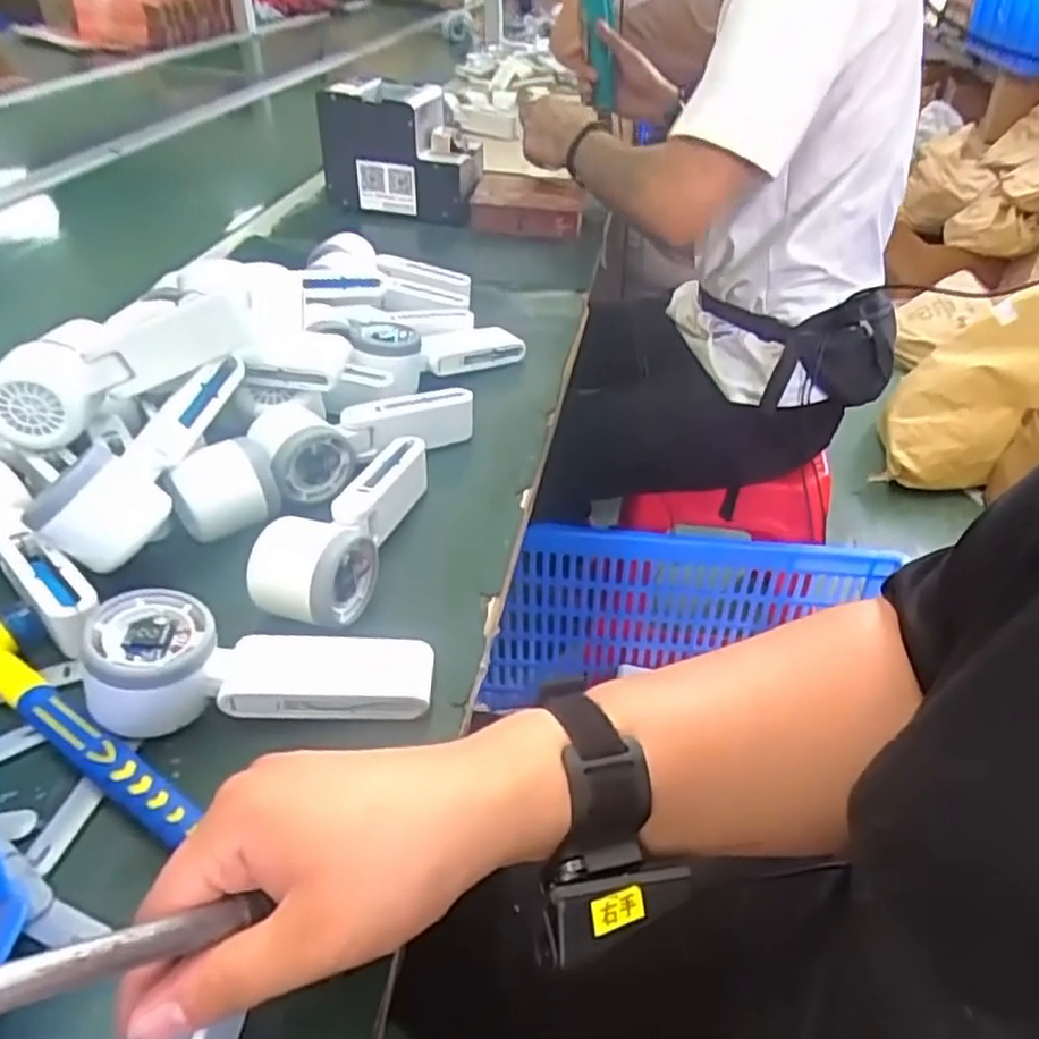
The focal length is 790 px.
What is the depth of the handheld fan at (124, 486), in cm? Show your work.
Edges: (49, 544), (243, 363)
Real size ≈ 16.2 cm
Size in pixels = √((243 - 49)² + (544 - 363)²) = 265 px
Depth = focal length × real size / size in pixels = 790 × 16.2 / 265 = 48.3 cm
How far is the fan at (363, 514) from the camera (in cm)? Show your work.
Edges: (406, 437), (312, 626)
Real size ≈ 13.7 cm
Size in pixels = √((406 - 312)² + (626 - 437)²) = 211 px
Depth = focal length × real size / size in pixels = 790 × 13.7 / 211 = 51.3 cm
